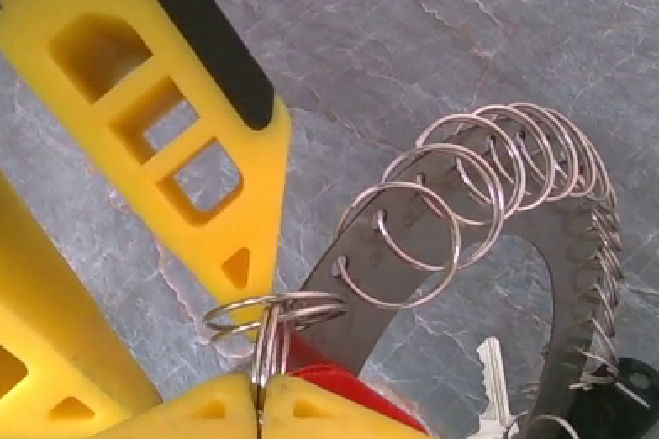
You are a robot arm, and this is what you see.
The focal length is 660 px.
Is the black tag @ 616,404 positioned to the left or right of the gripper in this frame? Reply in plain English.
Confirmed: right.
Is the gripper to the left of the silver key @ 493,389 in the image?
Yes
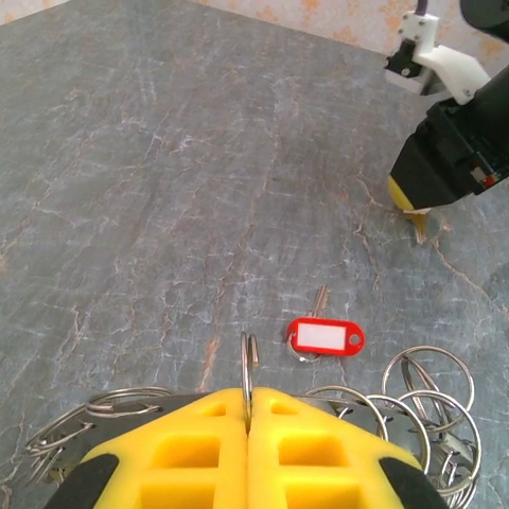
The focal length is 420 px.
Is the red tag positioned to the left or right of the gripper in this frame? Reply in plain English.
Confirmed: right.
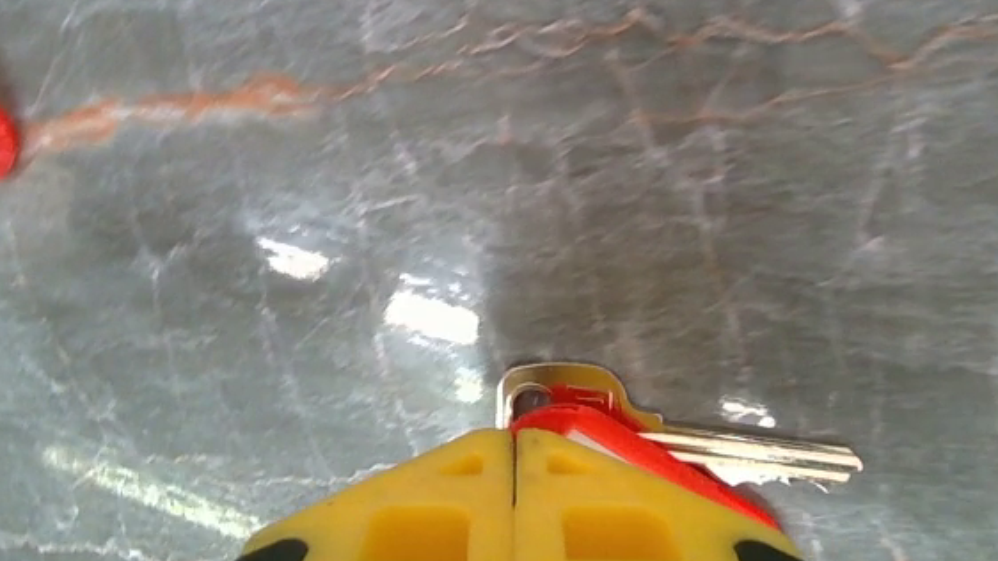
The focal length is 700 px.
Is the red-tagged key @ 725,450 positioned to the left or right of the gripper in this frame? Reply in plain English.
Confirmed: right.
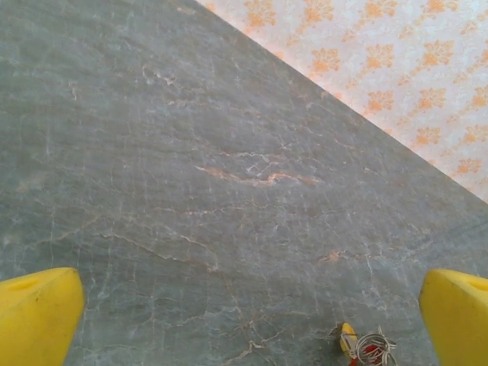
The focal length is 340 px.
Is the pale yellow key tag @ 348,338 positioned to the left or right of the gripper in this frame? Reply in plain English.
Confirmed: right.
